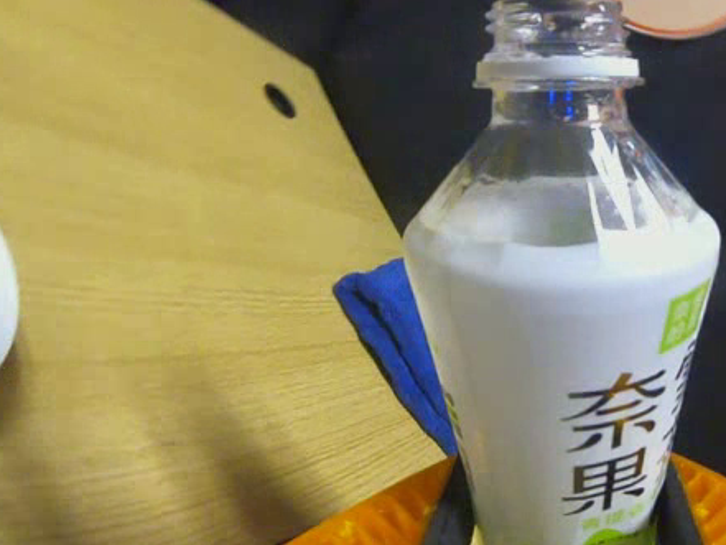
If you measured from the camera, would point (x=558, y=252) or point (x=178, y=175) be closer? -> point (x=558, y=252)
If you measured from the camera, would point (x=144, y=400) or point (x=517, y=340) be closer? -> point (x=517, y=340)
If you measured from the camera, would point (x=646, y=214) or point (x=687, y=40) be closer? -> point (x=646, y=214)
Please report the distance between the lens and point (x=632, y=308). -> 2.7 in
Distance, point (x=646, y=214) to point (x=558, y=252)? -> 0.6 in
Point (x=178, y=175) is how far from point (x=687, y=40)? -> 19.5 in
